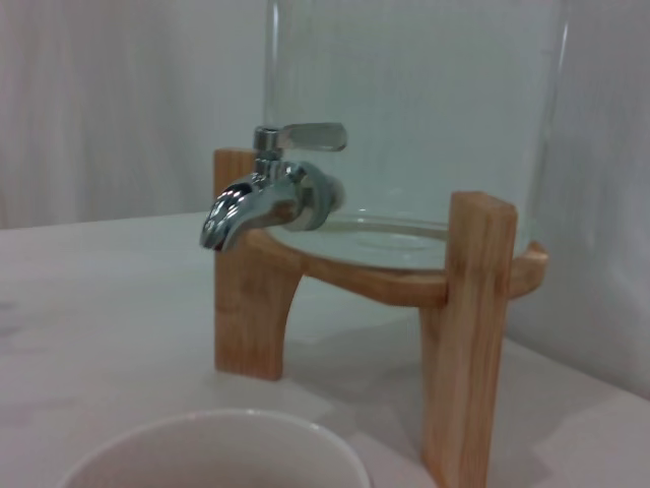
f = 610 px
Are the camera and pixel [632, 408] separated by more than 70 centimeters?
No.
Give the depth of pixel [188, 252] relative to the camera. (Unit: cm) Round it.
About 66 centimeters.
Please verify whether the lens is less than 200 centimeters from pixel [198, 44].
Yes.
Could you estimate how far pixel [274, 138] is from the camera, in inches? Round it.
About 11 inches.
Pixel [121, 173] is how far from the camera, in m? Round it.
About 1.05 meters.
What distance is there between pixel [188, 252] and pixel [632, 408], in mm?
About 447 millimeters.
